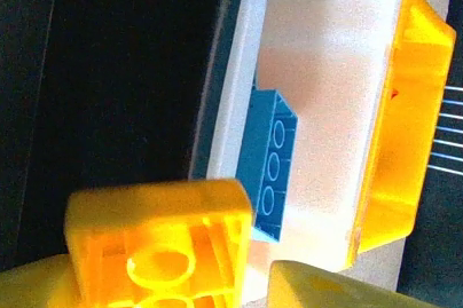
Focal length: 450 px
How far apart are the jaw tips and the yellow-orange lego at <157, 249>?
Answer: 1.5 centimeters
